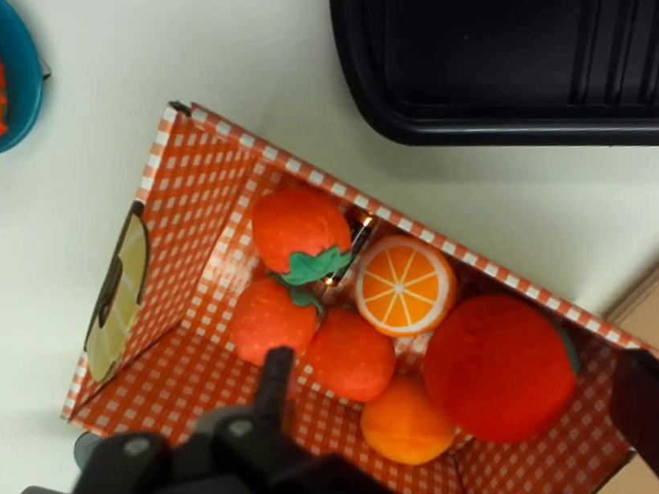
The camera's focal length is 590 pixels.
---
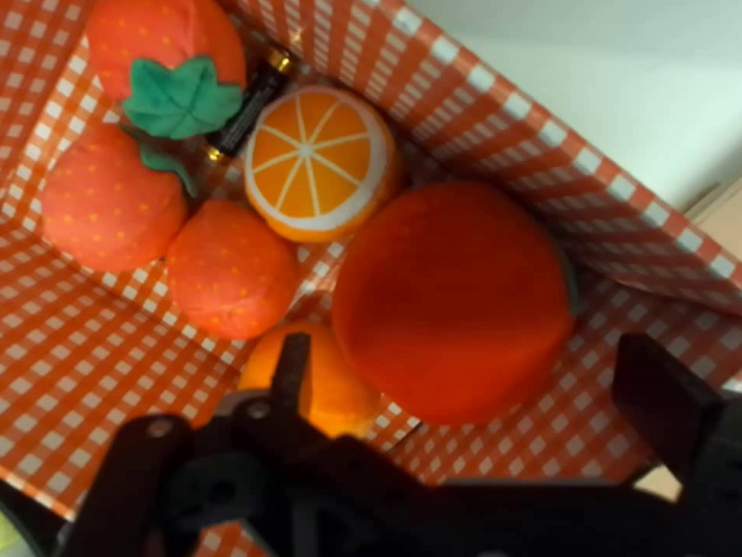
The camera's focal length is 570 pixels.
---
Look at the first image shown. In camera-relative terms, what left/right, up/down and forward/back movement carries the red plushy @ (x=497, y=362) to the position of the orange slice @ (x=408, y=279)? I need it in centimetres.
4.3 left, 4.2 up, 1.9 forward
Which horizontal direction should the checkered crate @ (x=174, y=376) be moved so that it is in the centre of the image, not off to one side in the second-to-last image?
right
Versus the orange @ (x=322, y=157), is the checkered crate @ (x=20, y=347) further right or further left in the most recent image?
left
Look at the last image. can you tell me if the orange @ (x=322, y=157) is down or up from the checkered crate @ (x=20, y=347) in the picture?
up
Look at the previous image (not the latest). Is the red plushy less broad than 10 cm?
Yes
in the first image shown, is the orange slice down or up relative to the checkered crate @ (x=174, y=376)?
up
